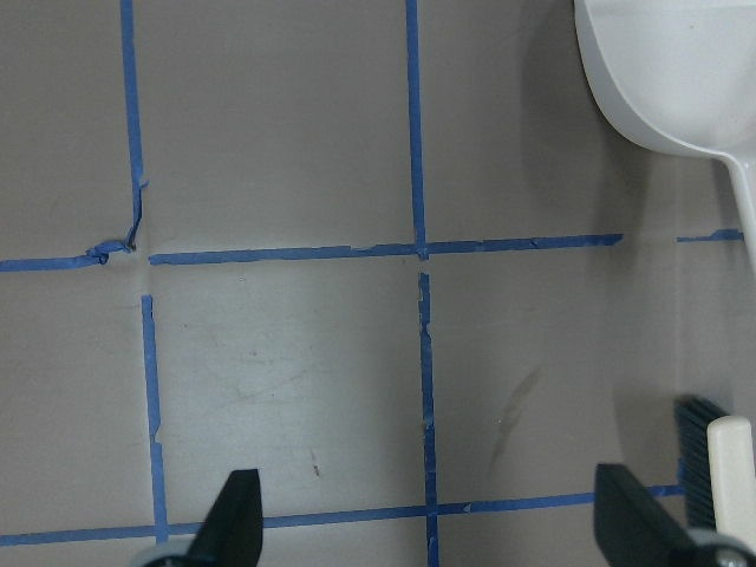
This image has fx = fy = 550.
| the brush handle seen at (728, 434) left/right of gripper | right |
| TCP to the brush handle seen at (728, 434) along tool axis (inches) | 11.5 |
